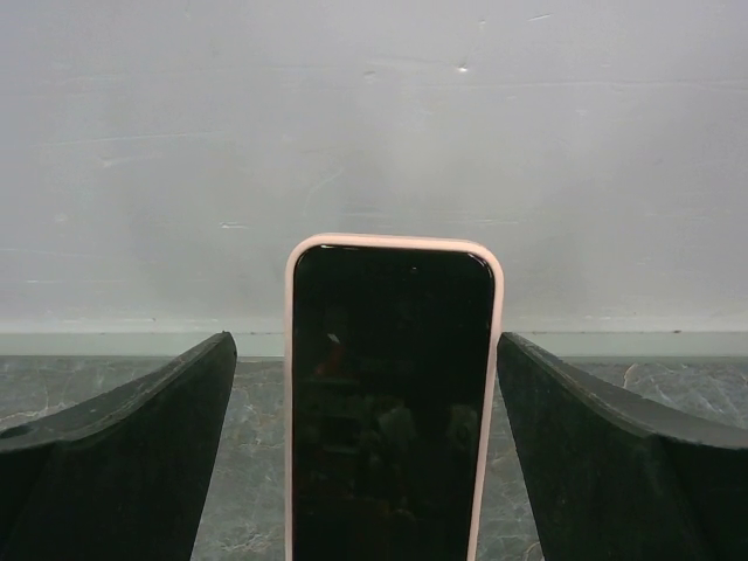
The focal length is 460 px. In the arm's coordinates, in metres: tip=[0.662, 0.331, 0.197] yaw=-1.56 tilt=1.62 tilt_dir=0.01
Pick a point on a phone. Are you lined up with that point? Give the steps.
Phone: at (393, 318)
Where the gripper would land if lowered vertically: (370, 378)
Offset right in the image: about 0.009 m
Offset up in the image: about 0.014 m
Image right, in the arm's axes = (cos(yaw), sin(yaw)) = (cos(-1.56), sin(-1.56)) = (0.011, -1.000)
Image up, in the arm's axes = (-sin(yaw), cos(yaw)) = (1.000, 0.011)
Move = offset right * image right + offset up * image up = 0.009 * (0.011, -1.000) + 0.014 * (1.000, 0.011) = (0.014, -0.009) m
Target = tip + move = (0.662, 0.331) + (0.014, -0.009) = (0.676, 0.322) m
Length of the move = sqrt(0.014^2 + (-0.009)^2) = 0.017 m
Lined up (within 0.02 m)? 0.017 < 0.02, so yes
